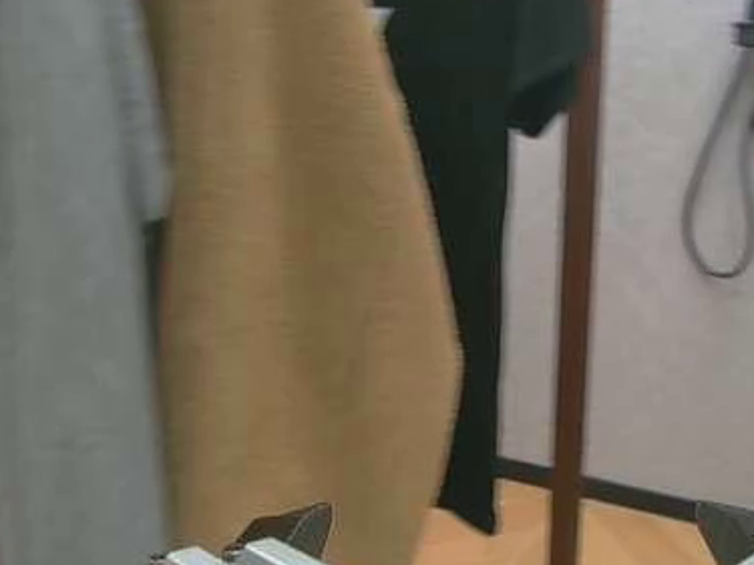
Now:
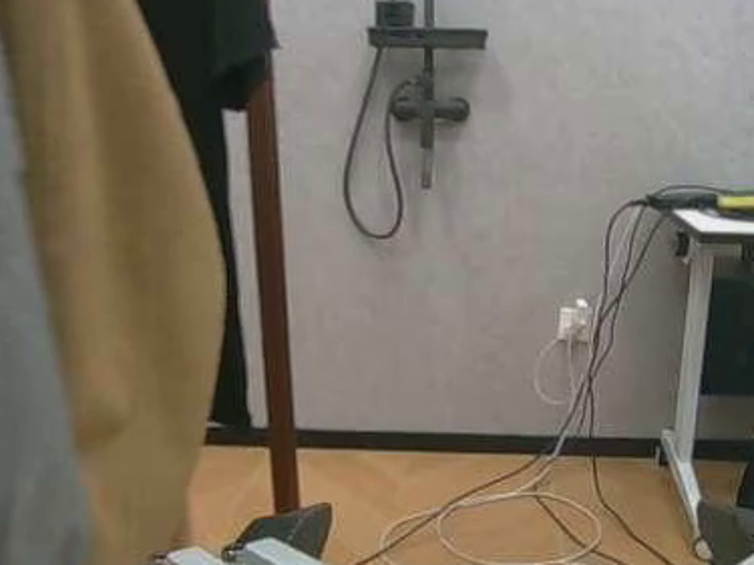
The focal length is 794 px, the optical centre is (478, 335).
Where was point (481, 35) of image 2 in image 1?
out of view
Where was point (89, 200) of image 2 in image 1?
[244, 262]
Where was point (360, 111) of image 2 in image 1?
[715, 125]
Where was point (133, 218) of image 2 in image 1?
[313, 290]
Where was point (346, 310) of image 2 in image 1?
[670, 357]
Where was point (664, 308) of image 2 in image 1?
out of view
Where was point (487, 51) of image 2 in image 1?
out of view
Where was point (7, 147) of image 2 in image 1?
[95, 183]
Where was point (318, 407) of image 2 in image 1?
[624, 461]
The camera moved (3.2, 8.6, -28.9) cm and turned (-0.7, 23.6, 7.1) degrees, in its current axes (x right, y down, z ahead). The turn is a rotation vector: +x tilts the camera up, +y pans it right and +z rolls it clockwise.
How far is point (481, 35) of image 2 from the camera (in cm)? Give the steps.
In image 1: out of view, so can't triangulate
Depth by eye ≈ 183.5 cm
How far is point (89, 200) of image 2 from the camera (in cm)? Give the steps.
In image 1: (244, 262)
Lens distortion: small
Corrected for the turn = (244, 262) rotated by (0.7, -23.6, -7.1) degrees = (-199, 293)
Disparity in x = -199 − 89 = -288 px
Pixels from centre = -199 − 478 = -677 px
Depth = (focal length × move right − pixels from centre × move ahead) ÷ disparity = (794 × 3.2 − (-677) × (-28.9)) ÷ (-288) = (2540.8 − 19565.3) ÷ (-288) = -17024.5 ÷ (-288) = 59.1 cm
